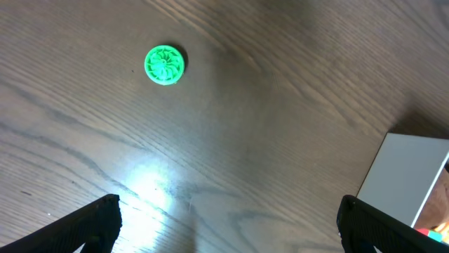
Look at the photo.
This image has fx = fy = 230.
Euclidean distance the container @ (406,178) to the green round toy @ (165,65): 35.9 cm
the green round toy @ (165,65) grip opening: 5.3 cm
